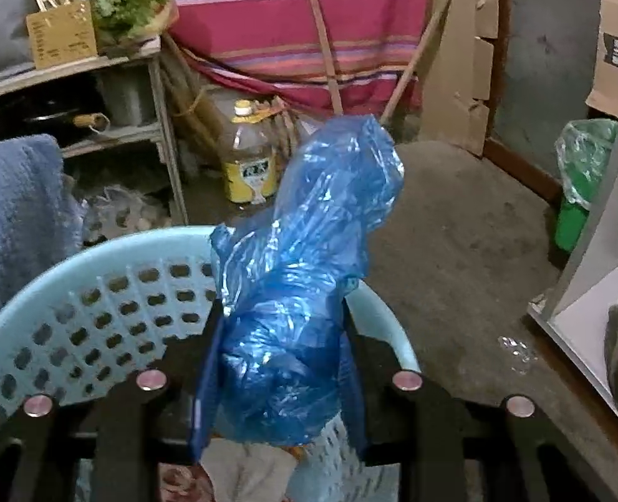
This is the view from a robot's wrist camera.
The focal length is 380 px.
Is the blue plastic bag at (x=301, y=290) out past 4 centimetres from the camera?
=> yep
Camera distance of the surface at (x=406, y=206)?
=> about 118.6 centimetres
What's the camera-distance offset of the surface at (x=378, y=116) beyond the surface at (x=558, y=183)?
=> about 24.5 centimetres
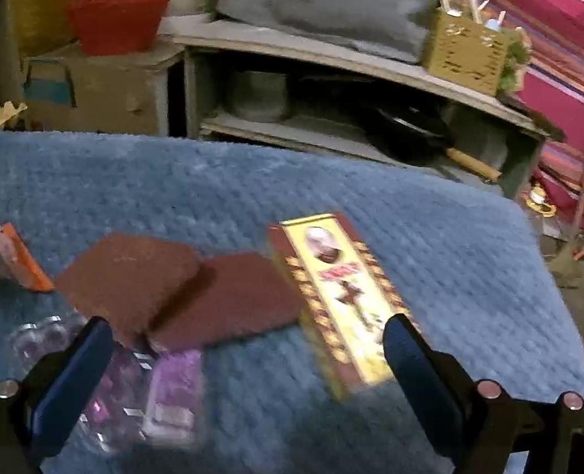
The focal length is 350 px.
Is the surface at (x=129, y=442) out past 9 centimetres from the camera?
=> yep
Camera distance of the yellow box at (x=335, y=298)?
=> about 19.4 centimetres
What's the camera-distance offset of the surface at (x=515, y=74) beyond the surface at (x=28, y=45)?
=> about 11.3 centimetres
